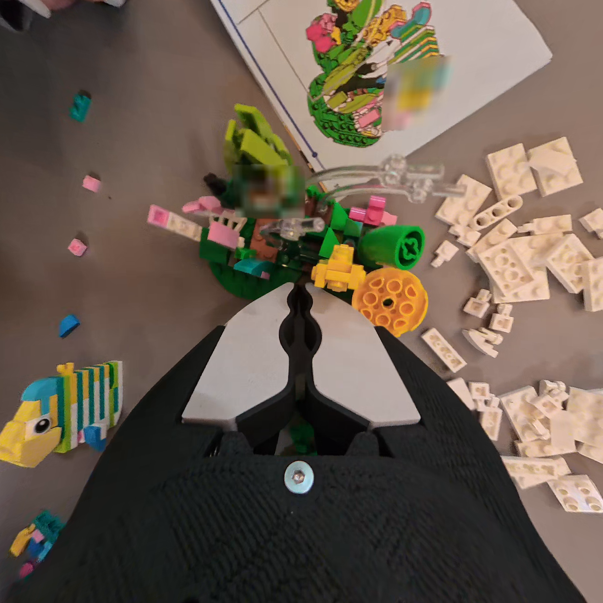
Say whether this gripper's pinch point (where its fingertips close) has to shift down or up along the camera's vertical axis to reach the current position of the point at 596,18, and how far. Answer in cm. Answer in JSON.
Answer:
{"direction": "up", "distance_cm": 12.9}

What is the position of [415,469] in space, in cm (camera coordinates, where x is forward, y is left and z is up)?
(5.1, -2.3, -3.4)

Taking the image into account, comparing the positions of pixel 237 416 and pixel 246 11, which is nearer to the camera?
pixel 237 416

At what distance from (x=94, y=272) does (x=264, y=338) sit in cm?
15.4

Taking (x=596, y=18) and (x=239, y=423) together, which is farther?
(x=596, y=18)

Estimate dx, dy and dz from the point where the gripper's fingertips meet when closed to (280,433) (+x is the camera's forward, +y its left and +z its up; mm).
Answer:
(7, 12, -88)

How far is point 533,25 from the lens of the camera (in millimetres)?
127

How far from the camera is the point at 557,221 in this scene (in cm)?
12.3

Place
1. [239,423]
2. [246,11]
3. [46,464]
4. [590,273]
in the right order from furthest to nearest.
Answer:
[46,464]
[246,11]
[590,273]
[239,423]

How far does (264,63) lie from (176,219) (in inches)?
4.35

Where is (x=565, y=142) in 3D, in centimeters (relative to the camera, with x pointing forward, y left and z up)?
(12.2, -12.7, 7.7)

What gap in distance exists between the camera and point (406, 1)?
137mm

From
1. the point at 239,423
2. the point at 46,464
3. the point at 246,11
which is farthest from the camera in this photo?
the point at 46,464

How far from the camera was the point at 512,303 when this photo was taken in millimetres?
130

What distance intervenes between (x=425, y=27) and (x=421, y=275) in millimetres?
133

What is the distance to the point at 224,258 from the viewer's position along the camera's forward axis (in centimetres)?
13.4

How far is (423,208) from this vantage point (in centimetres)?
13.7

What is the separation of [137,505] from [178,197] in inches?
6.37

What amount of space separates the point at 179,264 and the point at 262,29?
0.479 feet

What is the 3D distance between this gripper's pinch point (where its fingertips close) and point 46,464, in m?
0.22

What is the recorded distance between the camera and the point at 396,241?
91 millimetres

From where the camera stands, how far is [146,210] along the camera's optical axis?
16.4 cm

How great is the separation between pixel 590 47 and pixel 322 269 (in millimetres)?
176

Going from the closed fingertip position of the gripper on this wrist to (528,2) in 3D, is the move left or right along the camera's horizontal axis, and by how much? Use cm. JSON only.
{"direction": "right", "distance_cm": 11.5}

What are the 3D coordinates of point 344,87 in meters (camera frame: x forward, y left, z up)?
(0.143, -0.025, 0.121)

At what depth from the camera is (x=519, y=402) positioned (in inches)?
4.96

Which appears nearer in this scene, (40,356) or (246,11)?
(246,11)
